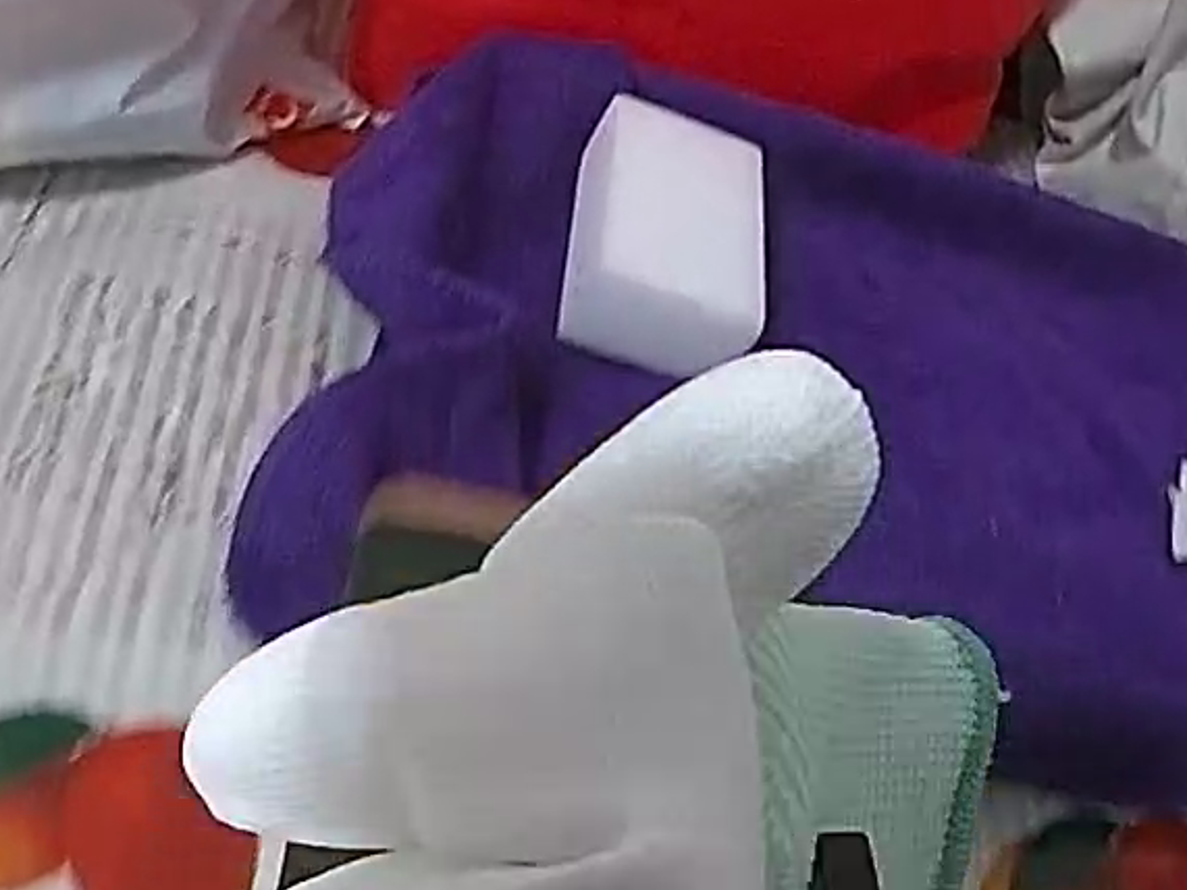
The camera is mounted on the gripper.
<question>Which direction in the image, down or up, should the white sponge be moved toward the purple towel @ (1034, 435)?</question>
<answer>down</answer>
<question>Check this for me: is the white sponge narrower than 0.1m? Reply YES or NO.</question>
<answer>YES</answer>
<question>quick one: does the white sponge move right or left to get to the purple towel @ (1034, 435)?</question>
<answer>right</answer>
